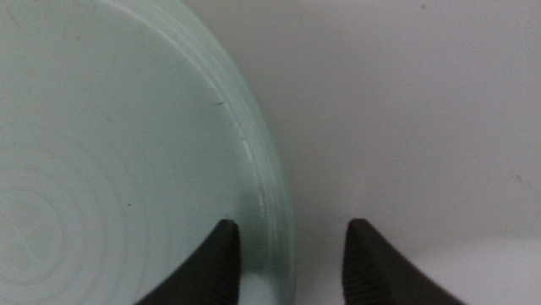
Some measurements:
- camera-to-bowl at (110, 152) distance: 128 millimetres.
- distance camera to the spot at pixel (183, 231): 126 millimetres.
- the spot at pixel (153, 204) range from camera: 127 millimetres.
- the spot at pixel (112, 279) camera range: 129 millimetres.
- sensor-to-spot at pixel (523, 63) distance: 120 millimetres.
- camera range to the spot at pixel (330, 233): 124 millimetres.
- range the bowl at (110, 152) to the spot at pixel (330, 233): 77 millimetres.
